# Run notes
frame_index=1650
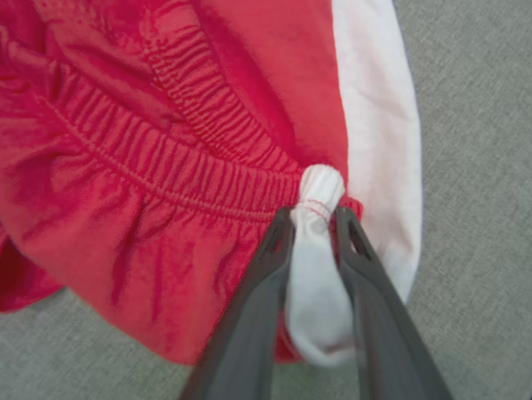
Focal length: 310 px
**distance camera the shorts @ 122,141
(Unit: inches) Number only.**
3.9

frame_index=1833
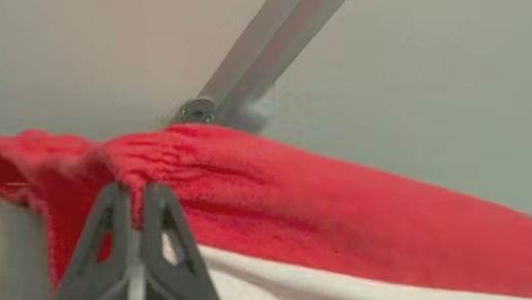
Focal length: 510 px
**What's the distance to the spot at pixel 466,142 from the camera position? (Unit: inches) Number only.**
26.8

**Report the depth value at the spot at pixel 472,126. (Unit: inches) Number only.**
26.0

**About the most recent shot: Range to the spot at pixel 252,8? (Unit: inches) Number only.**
17.0

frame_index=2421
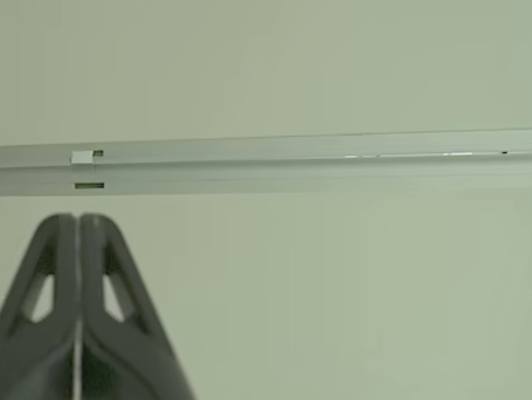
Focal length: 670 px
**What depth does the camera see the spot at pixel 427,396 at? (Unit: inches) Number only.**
39.0

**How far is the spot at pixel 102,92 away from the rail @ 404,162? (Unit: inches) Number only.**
13.4

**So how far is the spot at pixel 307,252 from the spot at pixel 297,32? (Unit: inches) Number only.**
10.7

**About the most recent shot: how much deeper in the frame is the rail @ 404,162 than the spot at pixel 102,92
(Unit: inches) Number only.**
4.3

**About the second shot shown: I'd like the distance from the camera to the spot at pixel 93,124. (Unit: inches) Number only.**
18.2

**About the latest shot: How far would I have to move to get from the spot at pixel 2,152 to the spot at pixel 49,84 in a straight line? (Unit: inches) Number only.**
4.0

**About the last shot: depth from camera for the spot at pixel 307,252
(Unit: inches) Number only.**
33.5

